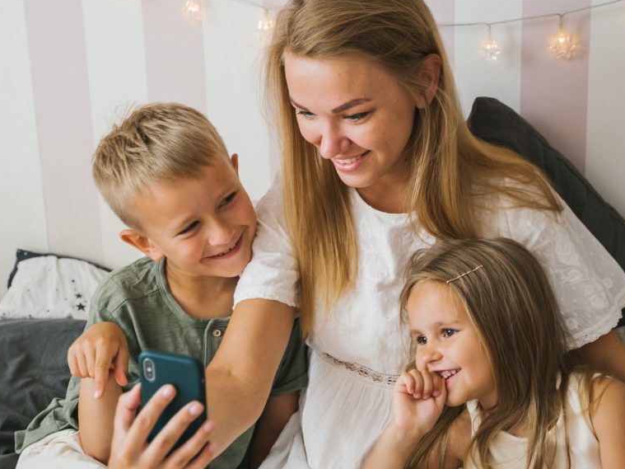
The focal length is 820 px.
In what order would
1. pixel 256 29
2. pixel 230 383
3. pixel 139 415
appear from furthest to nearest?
1. pixel 256 29
2. pixel 230 383
3. pixel 139 415

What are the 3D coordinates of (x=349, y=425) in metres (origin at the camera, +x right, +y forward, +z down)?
(0.06, 1.40, 0.33)

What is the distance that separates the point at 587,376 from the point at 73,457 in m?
0.85

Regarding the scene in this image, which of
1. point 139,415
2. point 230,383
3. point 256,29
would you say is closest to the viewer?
point 139,415

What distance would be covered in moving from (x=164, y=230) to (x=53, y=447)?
43cm

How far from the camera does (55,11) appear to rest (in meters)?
1.93

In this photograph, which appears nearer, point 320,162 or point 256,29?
point 320,162

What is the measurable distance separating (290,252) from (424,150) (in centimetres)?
28

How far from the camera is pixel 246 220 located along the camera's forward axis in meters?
1.37

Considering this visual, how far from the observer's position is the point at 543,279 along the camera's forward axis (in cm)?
130

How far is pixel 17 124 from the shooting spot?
2.02 meters

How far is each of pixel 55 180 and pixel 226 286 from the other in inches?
29.4

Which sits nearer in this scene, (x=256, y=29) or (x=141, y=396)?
(x=141, y=396)

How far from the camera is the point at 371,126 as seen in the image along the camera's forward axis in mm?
1232

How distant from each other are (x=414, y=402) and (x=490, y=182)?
0.40 m

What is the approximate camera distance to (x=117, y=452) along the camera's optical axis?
1070 millimetres

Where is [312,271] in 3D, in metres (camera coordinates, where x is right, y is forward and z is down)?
(0.00, 1.39, 0.06)

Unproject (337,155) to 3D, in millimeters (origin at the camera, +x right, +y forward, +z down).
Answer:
(38, 1255, -121)

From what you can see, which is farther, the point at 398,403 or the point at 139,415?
the point at 398,403

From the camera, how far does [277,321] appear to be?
1.35 metres

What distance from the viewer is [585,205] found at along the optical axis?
5.10 ft

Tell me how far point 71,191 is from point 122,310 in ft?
2.23

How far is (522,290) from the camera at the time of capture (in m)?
1.26
